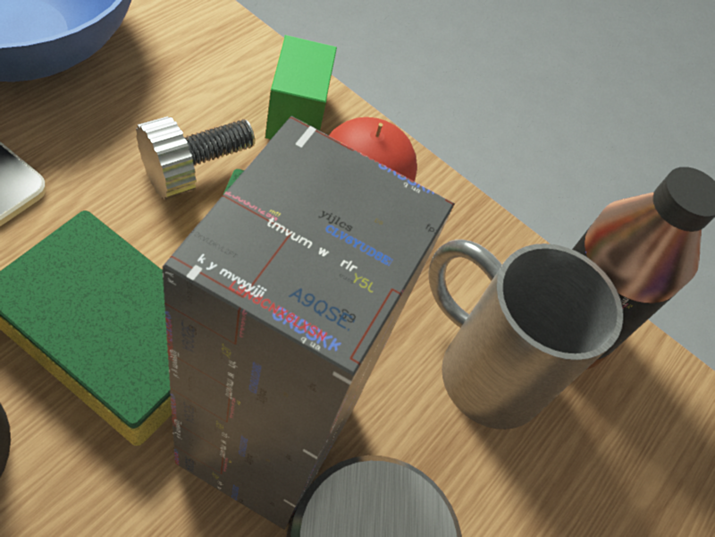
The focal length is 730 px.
the mug @ (x=545, y=308) range from camera	16.8 inches
farthest of the bolt @ (x=181, y=153) and the box @ (x=288, y=311)	the bolt
distance camera to the block @ (x=299, y=83)	19.0 inches
